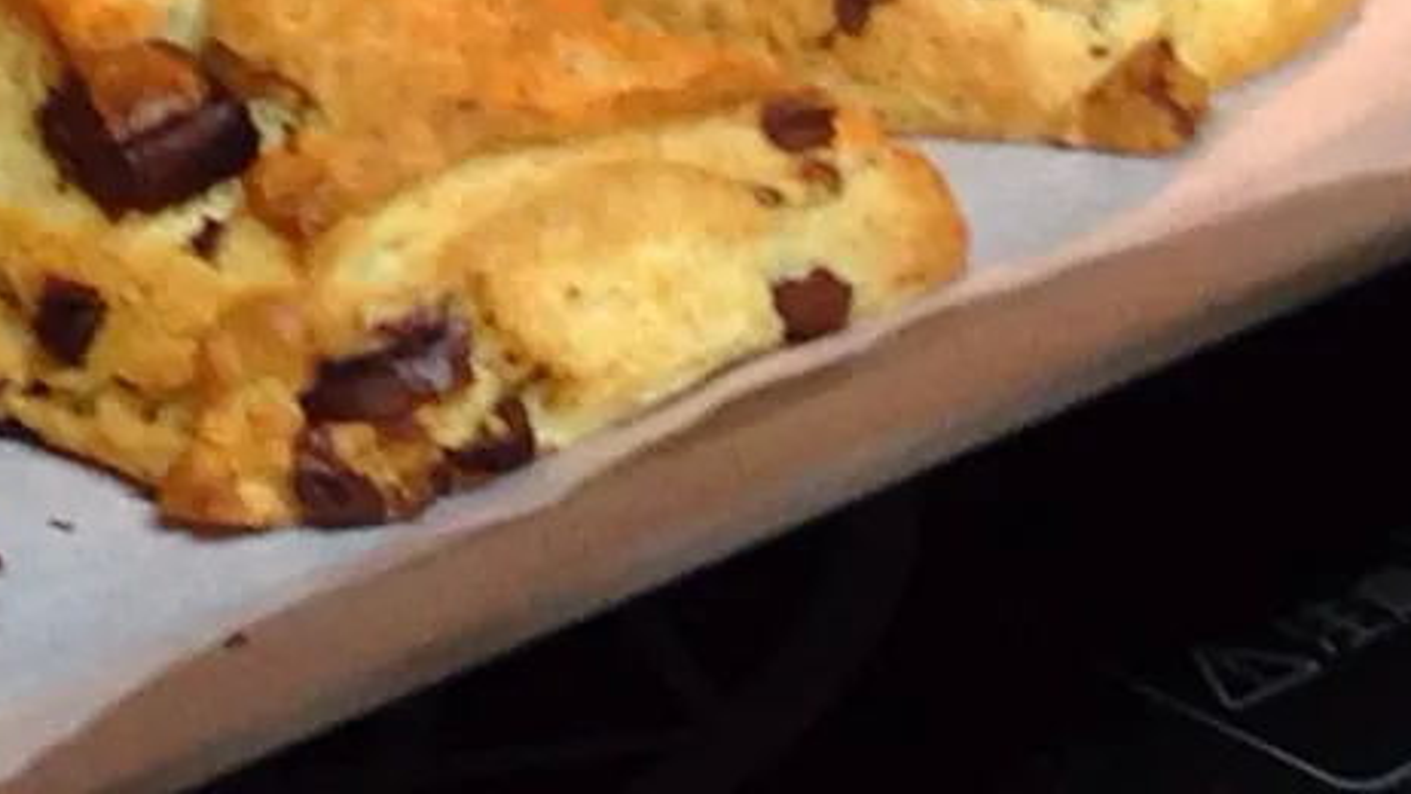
In this image, the depth of the dark chocolate chip at pixel [148, 145] is roughly 37 centimetres.
The range from the camera to the browned scone top at pixel [300, 190] is 36 centimetres.
